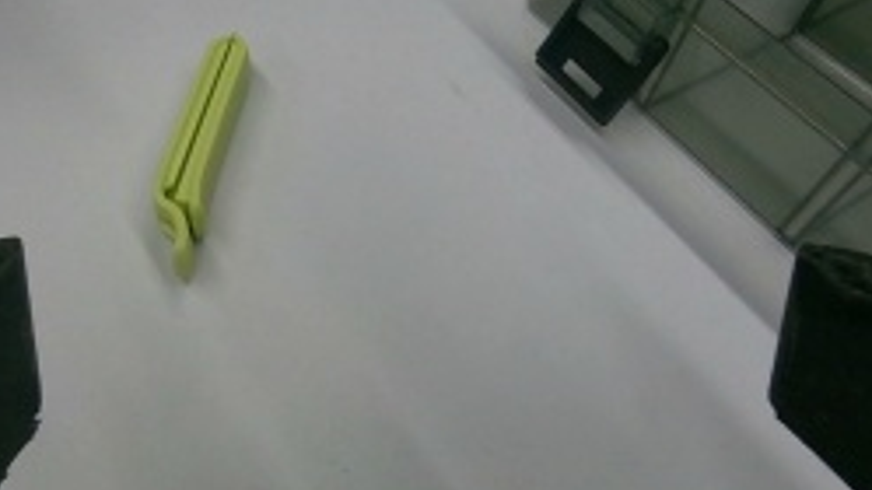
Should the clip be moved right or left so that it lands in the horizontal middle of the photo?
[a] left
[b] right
[b]
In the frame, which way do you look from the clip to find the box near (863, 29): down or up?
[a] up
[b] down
[a]
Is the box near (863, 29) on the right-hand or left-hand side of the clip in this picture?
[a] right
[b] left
[a]
